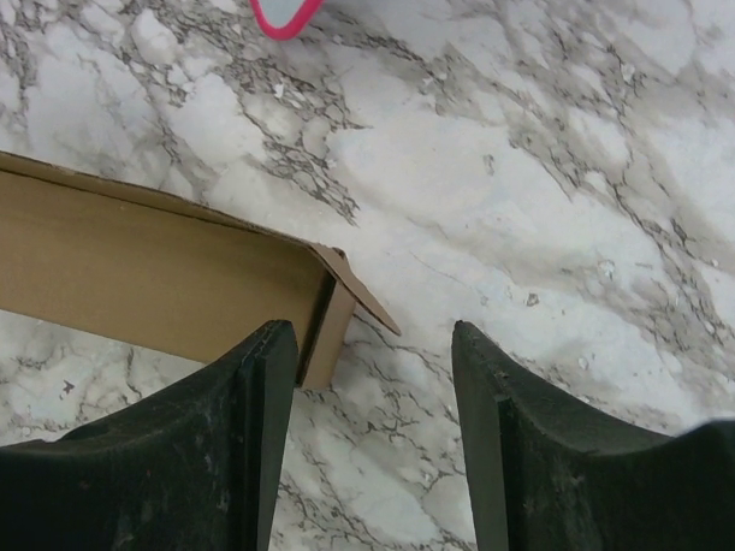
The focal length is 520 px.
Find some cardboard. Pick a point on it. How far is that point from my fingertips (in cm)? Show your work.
Where the fingertips would meet: at (372, 332), depth ≈ 14.9 cm
Cardboard: at (66, 247), depth ≈ 18.3 cm
Ahead = object depth − fingertip depth = 18.3 − 14.9 = 3.4 cm
Right of the fingertips ≈ -10.9 cm
Down from the fingertips ≈ -2.5 cm
Total distance = √(ahead² + right² + down²) = √(3.4² + (-10.9)² + (-2.5)²) = 11.7 cm
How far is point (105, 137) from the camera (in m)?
0.293
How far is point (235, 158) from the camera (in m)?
0.291
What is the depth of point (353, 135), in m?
0.295
